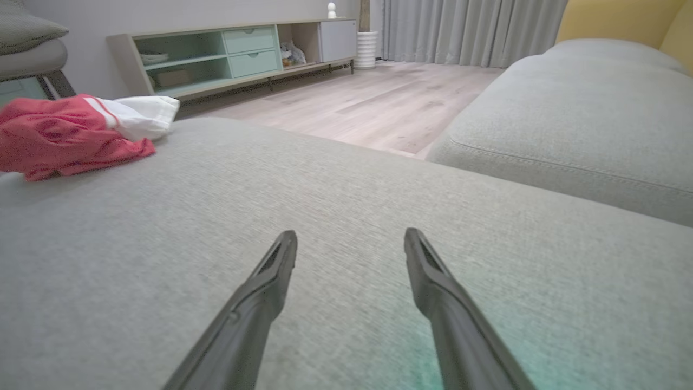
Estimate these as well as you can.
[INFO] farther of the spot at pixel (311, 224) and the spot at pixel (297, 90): spot at pixel (297, 90)
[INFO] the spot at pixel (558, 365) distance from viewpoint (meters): 0.09
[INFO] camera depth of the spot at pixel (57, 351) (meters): 0.11
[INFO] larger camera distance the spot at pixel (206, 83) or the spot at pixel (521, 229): spot at pixel (206, 83)
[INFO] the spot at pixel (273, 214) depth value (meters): 0.18
